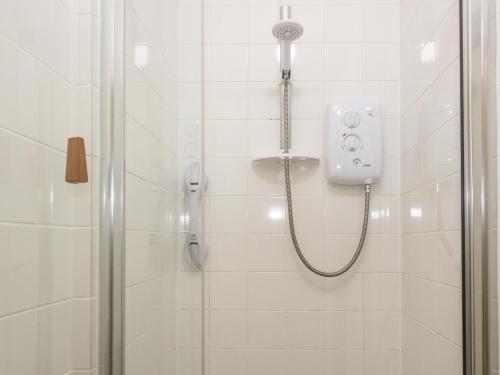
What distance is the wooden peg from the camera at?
~195 cm
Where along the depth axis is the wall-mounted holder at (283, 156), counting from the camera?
~260 cm
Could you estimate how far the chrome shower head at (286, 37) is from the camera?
~249 cm
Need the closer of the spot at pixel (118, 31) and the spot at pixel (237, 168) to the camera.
the spot at pixel (118, 31)
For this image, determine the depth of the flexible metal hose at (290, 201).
~260 cm
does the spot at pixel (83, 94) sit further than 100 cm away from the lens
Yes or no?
yes
